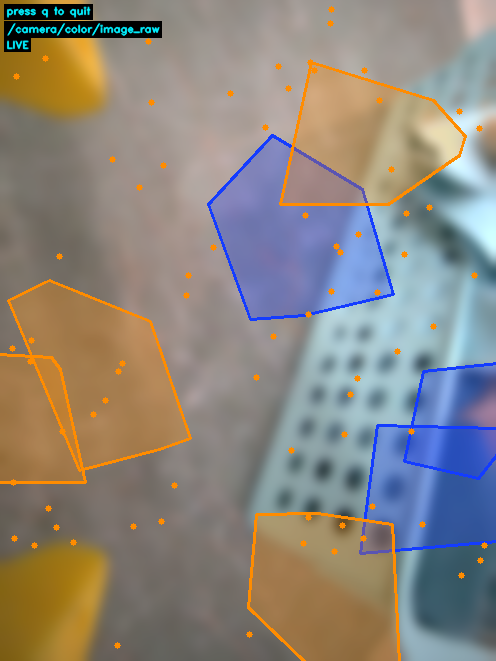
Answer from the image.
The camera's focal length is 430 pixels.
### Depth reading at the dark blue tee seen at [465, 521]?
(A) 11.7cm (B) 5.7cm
A

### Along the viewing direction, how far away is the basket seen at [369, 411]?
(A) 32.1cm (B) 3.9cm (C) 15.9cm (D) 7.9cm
C

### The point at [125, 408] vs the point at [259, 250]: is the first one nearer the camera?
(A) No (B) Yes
B

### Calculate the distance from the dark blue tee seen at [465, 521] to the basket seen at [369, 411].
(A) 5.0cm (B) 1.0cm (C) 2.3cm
A

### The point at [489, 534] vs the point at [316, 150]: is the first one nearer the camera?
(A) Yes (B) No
A

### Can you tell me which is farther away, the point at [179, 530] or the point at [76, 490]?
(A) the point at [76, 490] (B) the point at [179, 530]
B

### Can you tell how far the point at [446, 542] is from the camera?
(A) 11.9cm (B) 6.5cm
A

